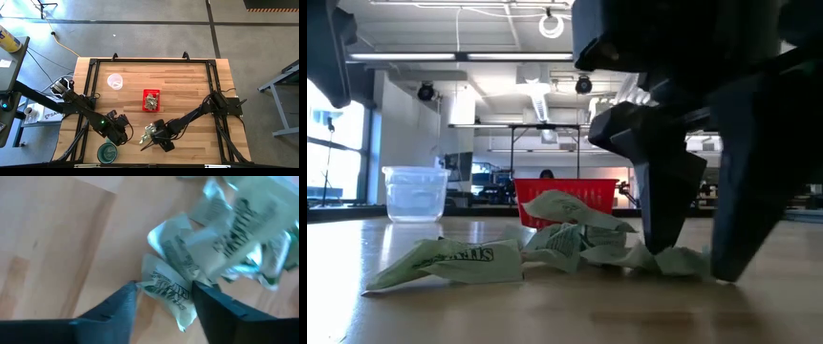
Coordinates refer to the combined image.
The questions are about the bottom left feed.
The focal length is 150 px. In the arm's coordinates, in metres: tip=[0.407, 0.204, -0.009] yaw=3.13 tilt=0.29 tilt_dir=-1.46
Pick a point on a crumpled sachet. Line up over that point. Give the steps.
Crumpled sachet: at (169, 294)
Spot straight below the gripper: (166, 286)
Gap right in the picture ≈ 0.001 m
Gap up in the picture ≈ -0.001 m
Picture right, in the arm's axes = (cos(yaw), sin(yaw)) = (cos(3.13), sin(3.13)) = (-1.000, 0.012)
Picture up, in the arm's axes = (-sin(yaw), cos(yaw)) = (-0.012, -1.000)
Move = gap right * picture right + gap up * picture up = 0.001 * (-1.000, 0.012) + (-0.001) * (-0.012, -1.000) = (-0.001, 0.001) m
New position = tip + move = (0.407, 0.204) + (-0.001, 0.001) = (0.406, 0.205) m
Distance to move = sqrt((-0.001)^2 + 0.001^2) = 0.001 m
Lined up before the move (within 0.02 m)? 0.001 < 0.02, so yes
